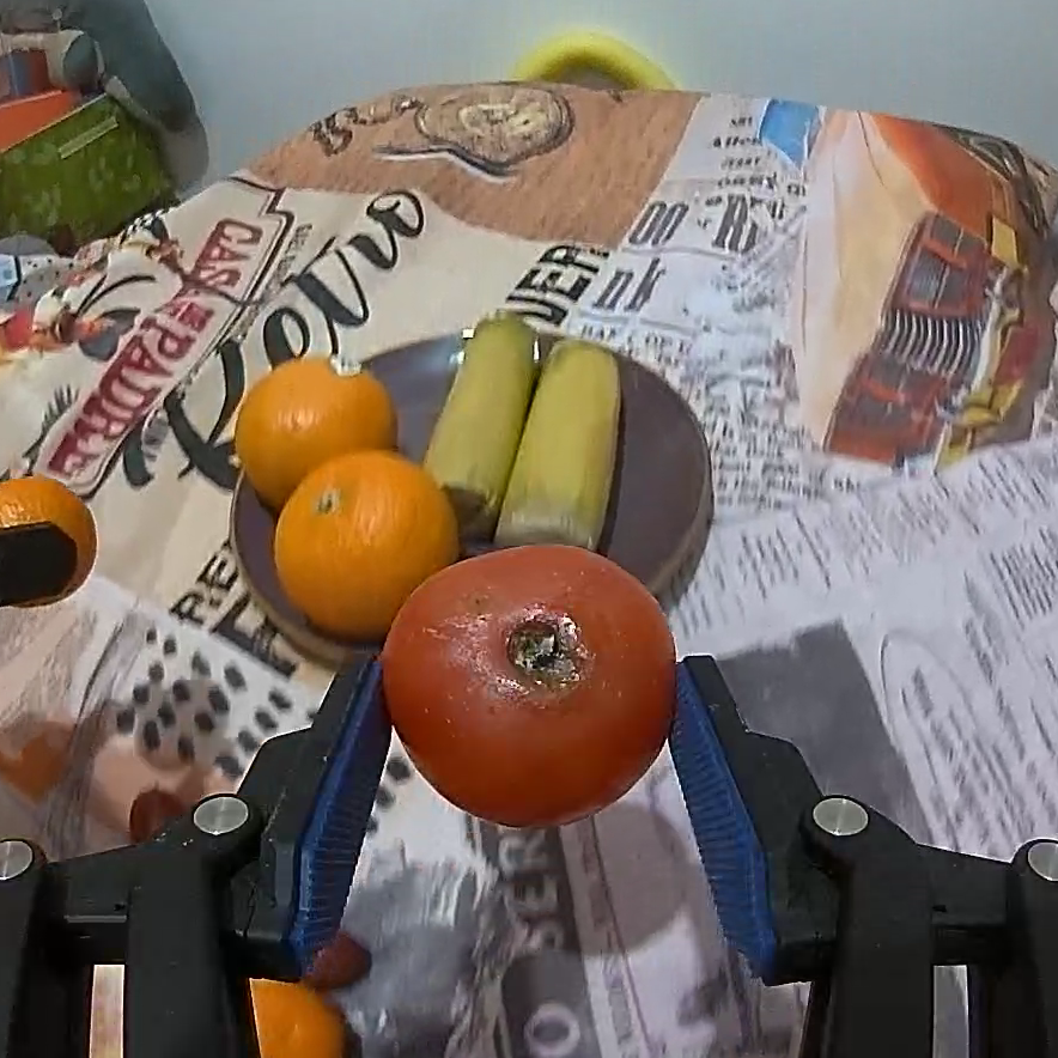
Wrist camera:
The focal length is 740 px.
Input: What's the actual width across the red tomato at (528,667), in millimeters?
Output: 45 millimeters.
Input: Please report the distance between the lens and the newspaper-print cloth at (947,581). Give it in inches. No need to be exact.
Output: 10 inches.
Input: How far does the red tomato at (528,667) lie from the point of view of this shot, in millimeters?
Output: 105 millimeters.
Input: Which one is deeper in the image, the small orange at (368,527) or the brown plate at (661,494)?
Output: The brown plate.
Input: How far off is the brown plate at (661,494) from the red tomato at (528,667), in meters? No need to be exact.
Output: 0.19 meters.
